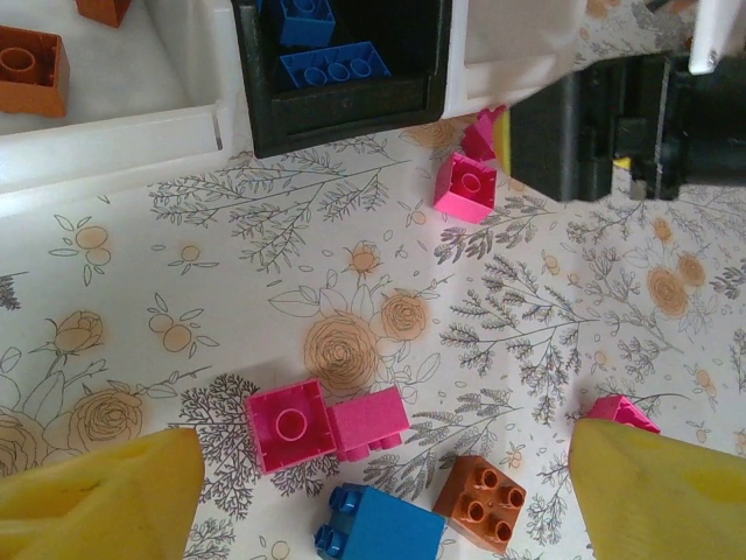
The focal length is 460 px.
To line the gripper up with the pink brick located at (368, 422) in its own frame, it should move 0.01 metres to the left and 0.07 metres down.
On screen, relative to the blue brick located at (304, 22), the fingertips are lower.
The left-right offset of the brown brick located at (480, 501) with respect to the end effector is 0.05 metres to the right.
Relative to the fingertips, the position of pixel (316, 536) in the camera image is lower.
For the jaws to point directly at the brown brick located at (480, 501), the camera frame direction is down.
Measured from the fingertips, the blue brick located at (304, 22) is 0.26 metres away.
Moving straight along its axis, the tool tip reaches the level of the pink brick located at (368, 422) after 0.08 metres.
